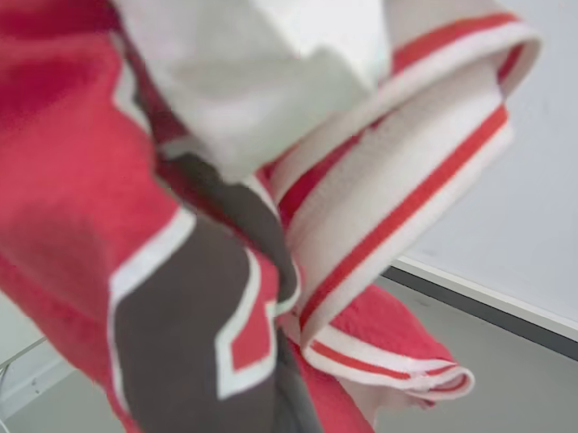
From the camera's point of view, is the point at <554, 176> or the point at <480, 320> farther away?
point at <480, 320>
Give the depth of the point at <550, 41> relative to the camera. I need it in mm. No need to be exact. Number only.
499
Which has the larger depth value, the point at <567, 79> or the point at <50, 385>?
point at <50, 385>
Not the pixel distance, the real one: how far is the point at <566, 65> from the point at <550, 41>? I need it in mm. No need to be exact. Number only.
33
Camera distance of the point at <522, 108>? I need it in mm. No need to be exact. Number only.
552
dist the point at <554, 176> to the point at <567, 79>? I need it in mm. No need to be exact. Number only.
123
